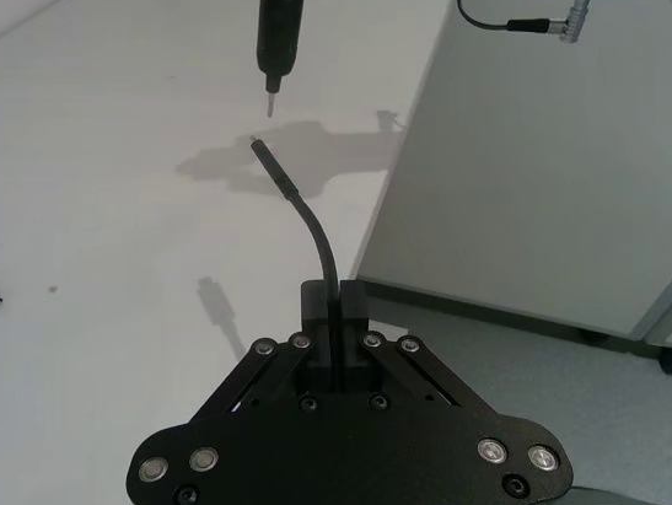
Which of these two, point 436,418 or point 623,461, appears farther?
point 623,461

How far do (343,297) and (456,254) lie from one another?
102.1cm

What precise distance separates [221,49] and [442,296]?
0.878 m

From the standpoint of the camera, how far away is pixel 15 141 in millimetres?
418

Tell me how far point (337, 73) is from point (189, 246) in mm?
249

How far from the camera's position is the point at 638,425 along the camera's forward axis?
110.9cm

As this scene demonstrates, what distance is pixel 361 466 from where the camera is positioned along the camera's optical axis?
10.0cm

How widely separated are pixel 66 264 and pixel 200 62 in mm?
288

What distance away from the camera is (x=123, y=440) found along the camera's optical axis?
0.761ft

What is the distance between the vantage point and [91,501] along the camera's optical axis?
0.697 ft

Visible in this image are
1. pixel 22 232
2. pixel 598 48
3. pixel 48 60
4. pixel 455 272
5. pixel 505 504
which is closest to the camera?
pixel 505 504

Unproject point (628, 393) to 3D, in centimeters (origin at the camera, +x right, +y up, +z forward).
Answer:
(69.8, -33.8, 116.4)

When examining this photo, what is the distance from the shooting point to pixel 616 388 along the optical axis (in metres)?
1.171

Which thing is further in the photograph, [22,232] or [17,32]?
[17,32]

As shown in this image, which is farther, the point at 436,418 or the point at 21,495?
the point at 21,495

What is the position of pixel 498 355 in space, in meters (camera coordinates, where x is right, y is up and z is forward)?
(0.409, -0.261, 1.230)

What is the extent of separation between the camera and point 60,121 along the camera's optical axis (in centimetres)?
44.0

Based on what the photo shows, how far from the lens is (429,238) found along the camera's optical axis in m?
1.134

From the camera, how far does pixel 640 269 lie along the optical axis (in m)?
1.053

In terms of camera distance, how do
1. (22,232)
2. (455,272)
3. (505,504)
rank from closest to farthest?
(505,504) < (22,232) < (455,272)

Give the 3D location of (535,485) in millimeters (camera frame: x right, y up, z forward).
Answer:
(40, -46, 96)

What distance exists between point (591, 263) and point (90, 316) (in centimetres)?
105.8

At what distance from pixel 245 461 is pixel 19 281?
28.1 cm
